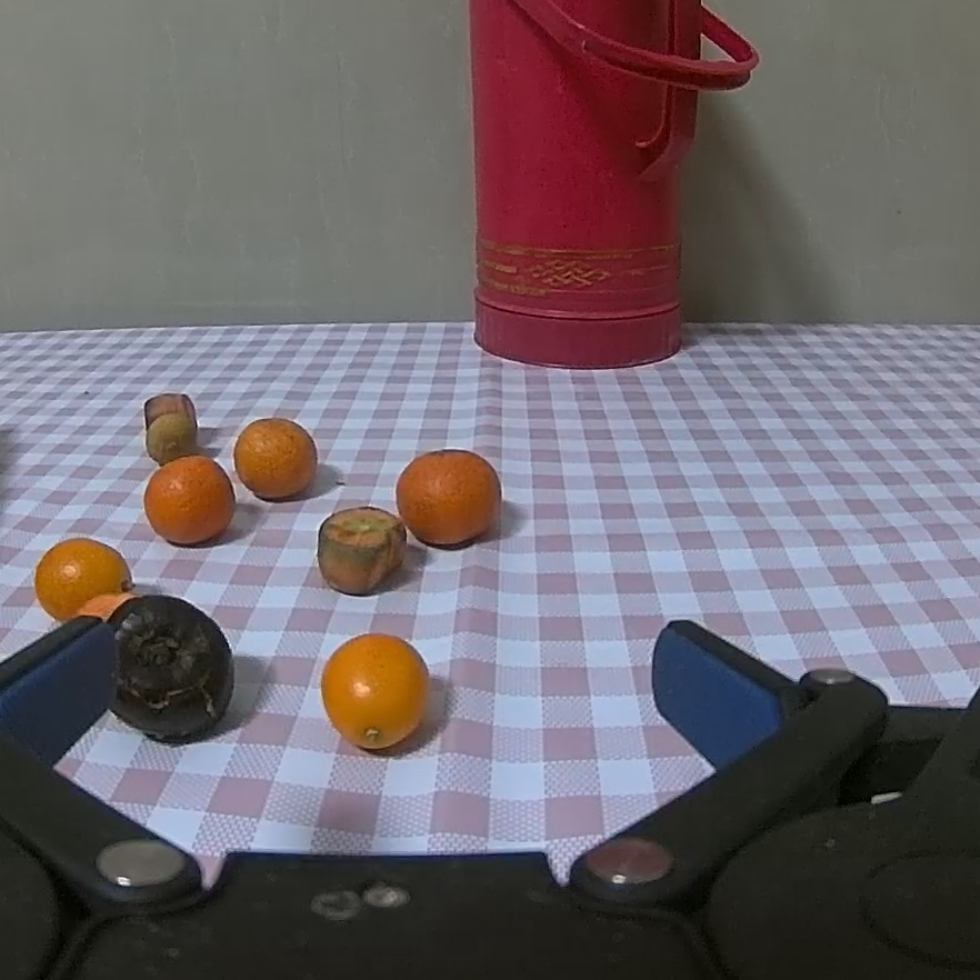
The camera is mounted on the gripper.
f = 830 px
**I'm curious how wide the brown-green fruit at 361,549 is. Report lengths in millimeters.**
32 millimeters

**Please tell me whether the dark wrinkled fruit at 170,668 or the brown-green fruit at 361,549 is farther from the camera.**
the brown-green fruit

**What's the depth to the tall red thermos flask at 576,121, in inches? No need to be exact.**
19 inches

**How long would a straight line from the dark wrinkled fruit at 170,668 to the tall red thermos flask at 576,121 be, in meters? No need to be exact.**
0.40 meters

